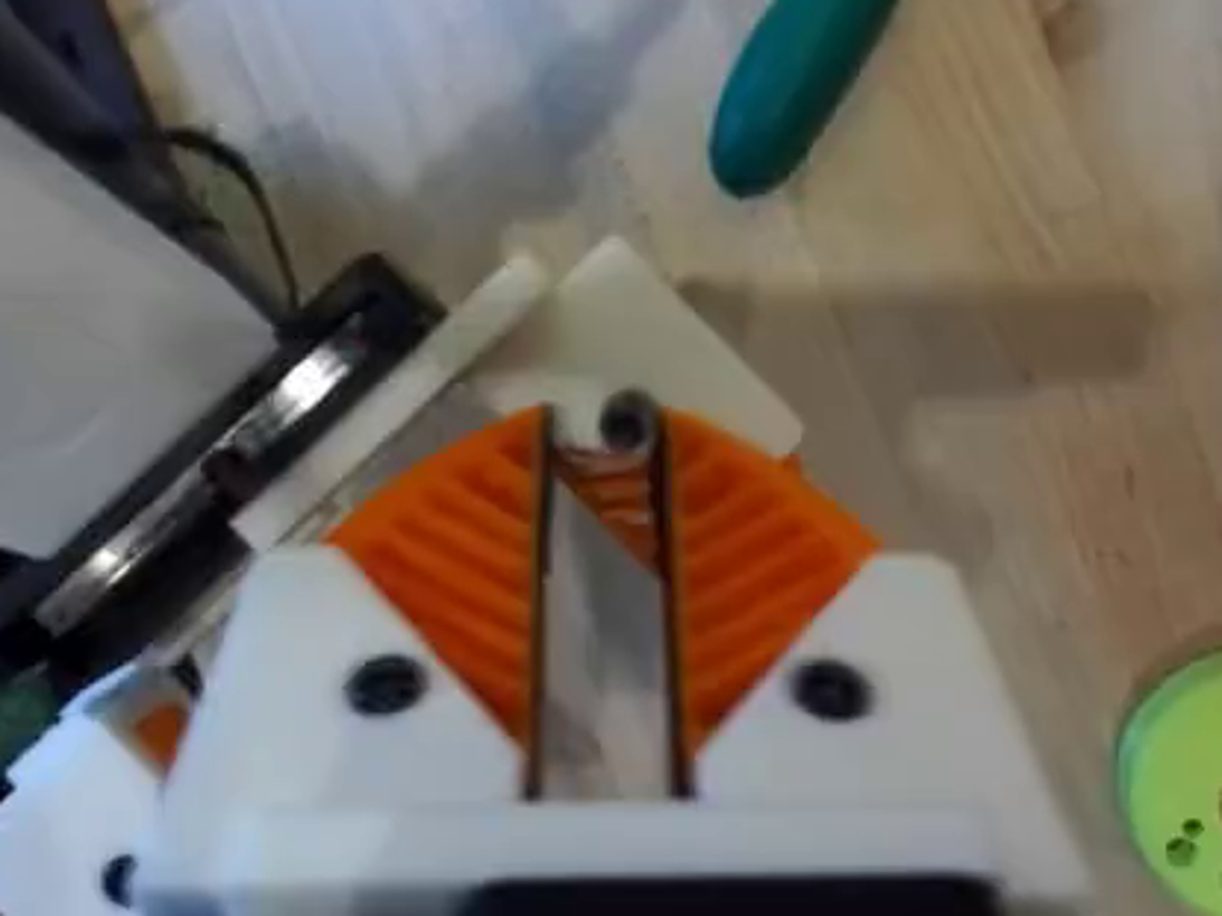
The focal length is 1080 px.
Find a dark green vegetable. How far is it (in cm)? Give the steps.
Position in the image: (823, 22)
Opposite edges: (754, 28), (847, 85)
Size in the image = sqrt((847 - 754)^2 + (85 - 28)^2) = 109 px
Real size: about 3.3 cm
Depth = focal length * real size / size in the image = 1080 * 3.3 / 109 = 32.7 cm
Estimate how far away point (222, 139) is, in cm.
38.3
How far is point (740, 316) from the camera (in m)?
0.361
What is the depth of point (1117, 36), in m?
0.336
